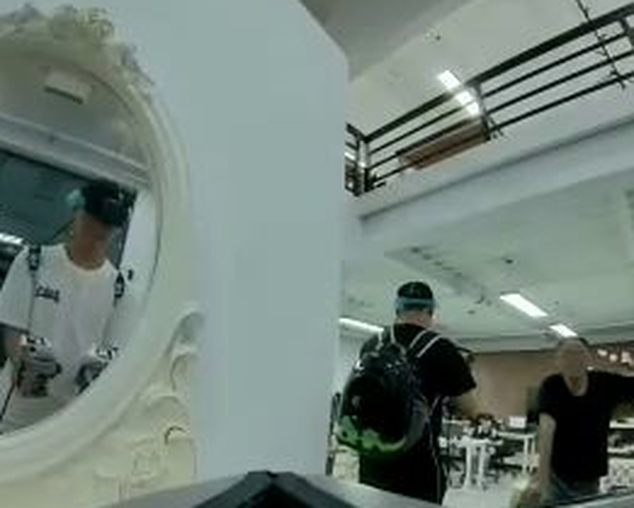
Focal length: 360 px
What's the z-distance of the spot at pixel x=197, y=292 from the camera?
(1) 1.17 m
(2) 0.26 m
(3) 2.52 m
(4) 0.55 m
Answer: 4
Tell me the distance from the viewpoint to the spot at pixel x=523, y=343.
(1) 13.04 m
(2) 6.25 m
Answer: 2
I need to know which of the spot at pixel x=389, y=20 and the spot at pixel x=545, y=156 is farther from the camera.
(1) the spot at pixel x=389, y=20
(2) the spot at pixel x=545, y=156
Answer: 1
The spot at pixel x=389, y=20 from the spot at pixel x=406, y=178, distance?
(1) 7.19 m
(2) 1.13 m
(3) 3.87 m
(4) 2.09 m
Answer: 4
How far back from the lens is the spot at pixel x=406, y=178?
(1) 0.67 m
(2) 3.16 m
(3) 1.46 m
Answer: 2
